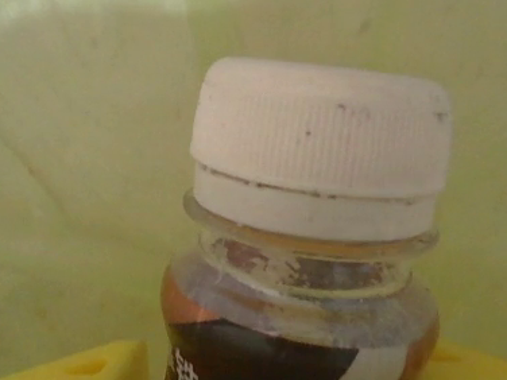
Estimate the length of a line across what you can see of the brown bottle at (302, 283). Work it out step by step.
Actual span ≈ 3.9 cm
Opposite edges: (172, 263), (434, 305)
Span in the image = sqrt((434 - 172)^2 + (305 - 263)^2) = 265 px
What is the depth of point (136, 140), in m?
0.167
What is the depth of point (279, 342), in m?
0.064
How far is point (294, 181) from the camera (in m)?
0.067
